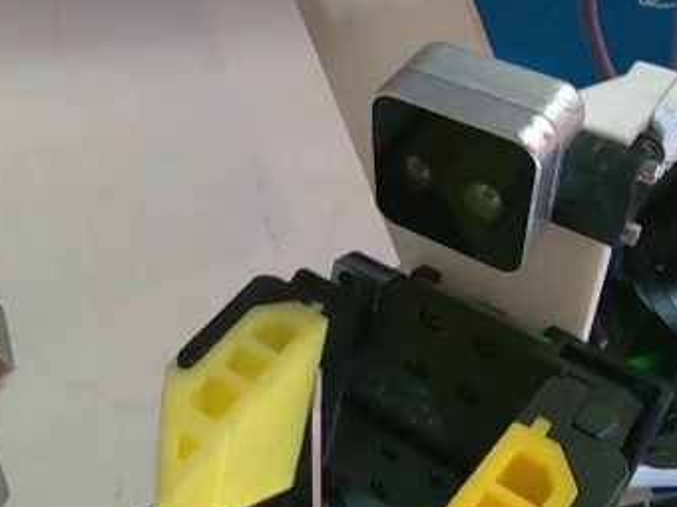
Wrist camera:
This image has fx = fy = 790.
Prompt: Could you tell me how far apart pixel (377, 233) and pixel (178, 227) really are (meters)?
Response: That's roughly 0.276 meters.

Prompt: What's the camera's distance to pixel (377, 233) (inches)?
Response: I'd say 26.6 inches.

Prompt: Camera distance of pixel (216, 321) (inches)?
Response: I'd say 7.7 inches.

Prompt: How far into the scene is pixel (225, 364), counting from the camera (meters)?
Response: Roughly 0.187 meters.

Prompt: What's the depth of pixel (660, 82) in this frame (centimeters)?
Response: 18.6 centimeters.

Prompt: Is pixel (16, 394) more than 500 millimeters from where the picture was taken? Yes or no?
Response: no

